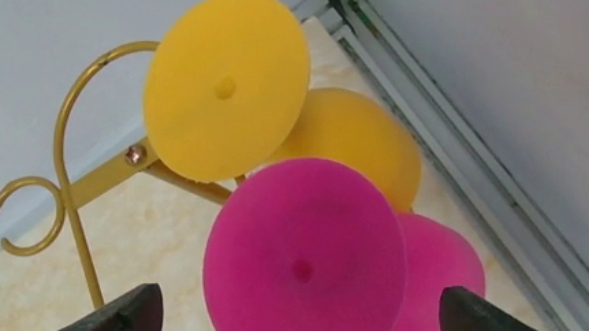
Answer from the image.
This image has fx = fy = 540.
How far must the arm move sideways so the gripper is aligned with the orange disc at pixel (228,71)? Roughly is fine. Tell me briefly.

Probably 3 centimeters left.

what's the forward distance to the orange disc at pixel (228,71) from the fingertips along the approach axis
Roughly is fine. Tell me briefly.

Still 9 centimeters.

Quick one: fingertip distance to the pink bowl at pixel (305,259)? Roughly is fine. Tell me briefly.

Something like 3 centimeters.

